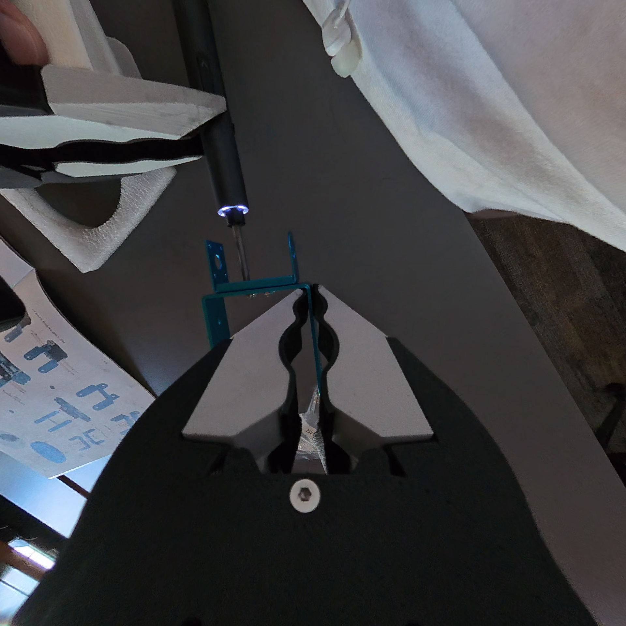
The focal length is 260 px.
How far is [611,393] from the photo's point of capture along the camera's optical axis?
1291 millimetres

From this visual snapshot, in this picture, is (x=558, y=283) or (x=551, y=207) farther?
(x=558, y=283)

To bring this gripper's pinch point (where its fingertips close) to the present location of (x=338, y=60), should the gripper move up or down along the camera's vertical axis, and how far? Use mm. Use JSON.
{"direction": "up", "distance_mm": 101}

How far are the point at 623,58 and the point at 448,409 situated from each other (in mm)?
87

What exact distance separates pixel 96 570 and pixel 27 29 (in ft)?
0.548

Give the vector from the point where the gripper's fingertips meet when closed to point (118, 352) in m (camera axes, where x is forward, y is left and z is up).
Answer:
(0.110, 0.194, -0.054)

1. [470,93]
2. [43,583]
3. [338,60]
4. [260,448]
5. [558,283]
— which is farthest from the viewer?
[558,283]

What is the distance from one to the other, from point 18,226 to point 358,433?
31.9 centimetres

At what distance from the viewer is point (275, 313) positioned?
110 millimetres

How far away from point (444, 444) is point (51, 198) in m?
0.303

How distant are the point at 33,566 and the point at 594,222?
144.5 centimetres

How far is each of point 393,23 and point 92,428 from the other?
0.447 m

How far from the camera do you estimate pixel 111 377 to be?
10.75 inches

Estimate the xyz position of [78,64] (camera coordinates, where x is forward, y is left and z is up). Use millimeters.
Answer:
(102, 91, 96)

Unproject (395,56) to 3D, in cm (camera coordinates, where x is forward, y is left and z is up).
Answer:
(11.0, -3.5, 10.7)

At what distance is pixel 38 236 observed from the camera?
8.76 inches

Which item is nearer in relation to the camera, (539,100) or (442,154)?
(539,100)

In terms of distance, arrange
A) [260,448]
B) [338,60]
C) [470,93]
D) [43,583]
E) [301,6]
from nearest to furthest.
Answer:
[43,583], [260,448], [470,93], [338,60], [301,6]

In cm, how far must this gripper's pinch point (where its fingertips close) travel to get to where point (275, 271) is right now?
6.3

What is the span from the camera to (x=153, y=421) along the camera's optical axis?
0.224 feet

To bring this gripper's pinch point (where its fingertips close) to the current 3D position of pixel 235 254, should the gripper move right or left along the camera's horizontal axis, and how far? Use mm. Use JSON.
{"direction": "left", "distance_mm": 60}

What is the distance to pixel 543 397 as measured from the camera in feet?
0.705

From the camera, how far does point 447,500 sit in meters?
0.052

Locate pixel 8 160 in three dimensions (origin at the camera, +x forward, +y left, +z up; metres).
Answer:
(0.132, 0.152, 0.076)

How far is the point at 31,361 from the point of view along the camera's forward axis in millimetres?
270

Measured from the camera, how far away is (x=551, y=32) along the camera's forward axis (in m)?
0.062

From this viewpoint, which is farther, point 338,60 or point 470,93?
point 338,60
